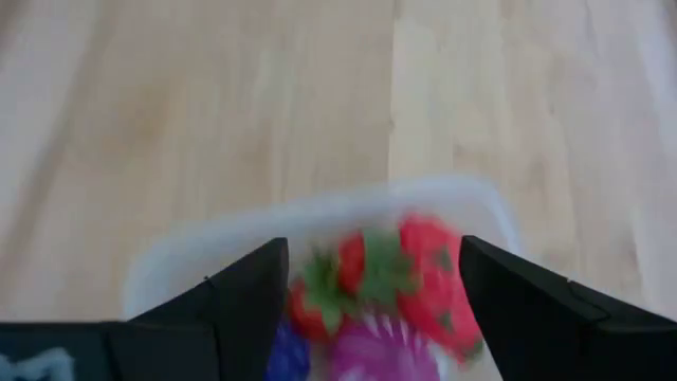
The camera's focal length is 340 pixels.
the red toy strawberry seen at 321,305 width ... 1 inch
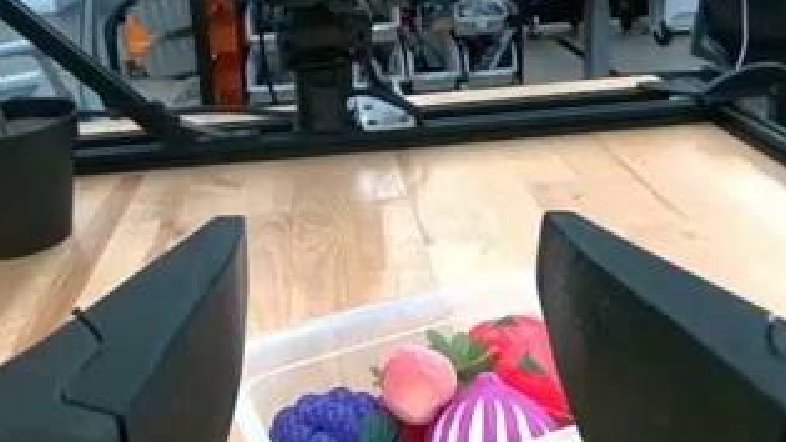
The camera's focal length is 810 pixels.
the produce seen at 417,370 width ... 1 inch
